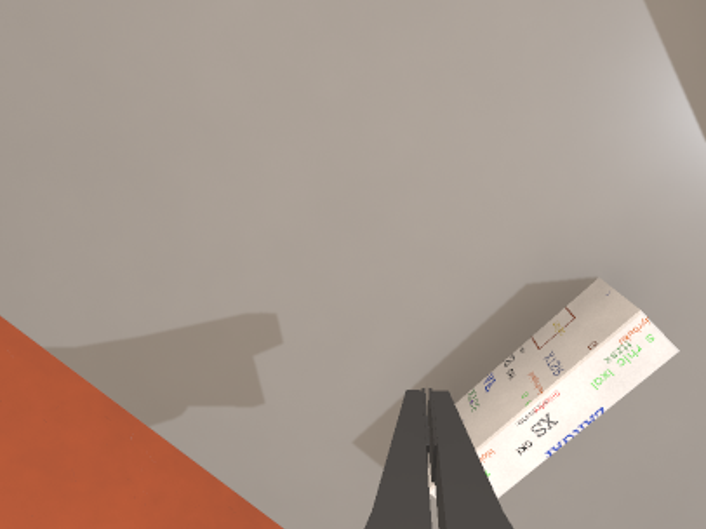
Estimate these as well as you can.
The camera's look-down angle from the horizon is 73 deg.
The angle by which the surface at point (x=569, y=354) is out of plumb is 0 deg.
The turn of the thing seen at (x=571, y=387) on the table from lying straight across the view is 47 deg.
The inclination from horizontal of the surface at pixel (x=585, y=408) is 0 deg.
